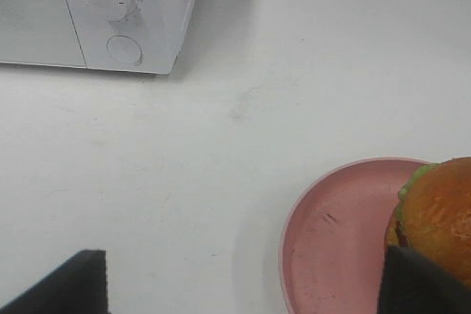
**How far forward along the gripper's axis does the microwave located at (93, 8) sit relative to the gripper's fingertips in mm?**
~368 mm

**Tell the distance of the fingers tips to the pink plate located at (333, 241). I need it in mm.**
~290 mm

**I'd like to know the vertical offset, gripper frame, from my fingers' line to the microwave located at (93, 8). I need it in mm.**
Up 43 mm

